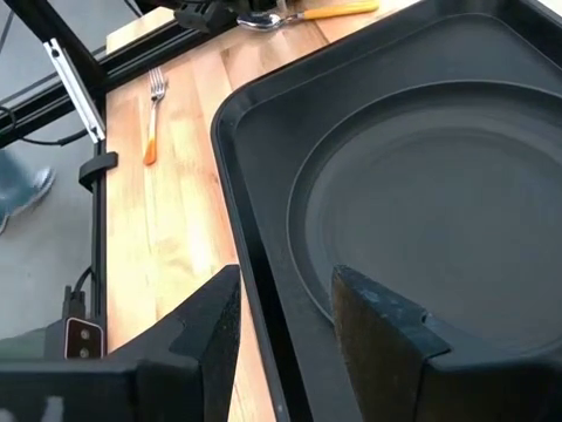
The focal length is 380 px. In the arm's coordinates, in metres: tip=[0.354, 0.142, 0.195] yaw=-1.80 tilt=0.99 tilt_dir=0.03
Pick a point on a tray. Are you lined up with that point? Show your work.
Tray: at (449, 40)
Where the gripper would land if it went straight down: (375, 388)
Error right in the picture ≈ 0.137 m
Error up in the picture ≈ 0.340 m
Picture right, in the arm's axes = (cos(yaw), sin(yaw)) = (cos(-1.80), sin(-1.80)) = (-0.227, -0.974)
Picture up, in the arm's axes = (-sin(yaw), cos(yaw)) = (0.974, -0.227)
Move = error right × picture right + error up × picture up = 0.137 × (-0.227, -0.974) + 0.340 × (0.974, -0.227) = (0.300, -0.211) m
Goal = tip + move = (0.354, 0.142) + (0.300, -0.211) = (0.654, -0.069) m
Distance to move = √(0.300² + (-0.211)²) = 0.367 m
Lined up (within 0.02 m)? 0.367 ≥ 0.02, so no
